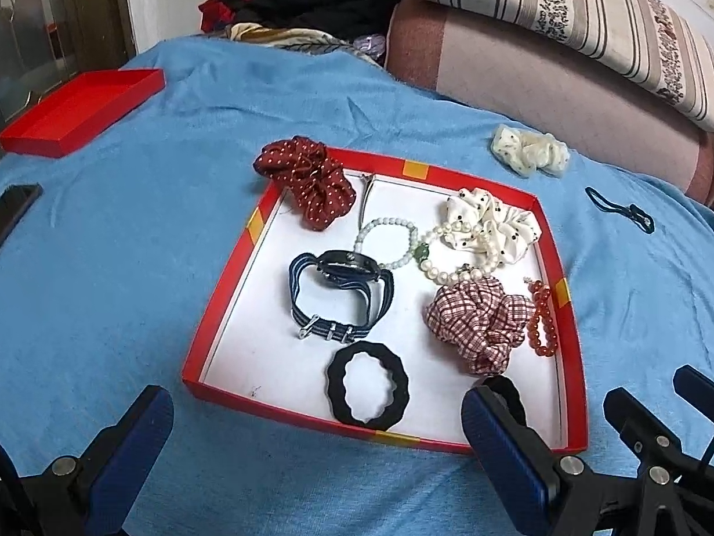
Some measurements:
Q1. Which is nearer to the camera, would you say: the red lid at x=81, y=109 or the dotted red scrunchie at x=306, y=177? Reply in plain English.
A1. It's the dotted red scrunchie.

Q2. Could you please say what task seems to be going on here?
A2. Sorting accessories into a box

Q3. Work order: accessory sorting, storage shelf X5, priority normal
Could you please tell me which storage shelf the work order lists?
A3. X5

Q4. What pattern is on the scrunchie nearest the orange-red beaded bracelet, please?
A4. Checked (plaid)

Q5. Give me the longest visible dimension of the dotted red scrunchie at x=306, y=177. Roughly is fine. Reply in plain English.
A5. I'd say 0.09 metres.

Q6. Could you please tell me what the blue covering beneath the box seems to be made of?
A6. Fabric

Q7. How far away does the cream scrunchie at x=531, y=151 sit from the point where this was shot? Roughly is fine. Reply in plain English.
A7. It's about 0.38 metres away.

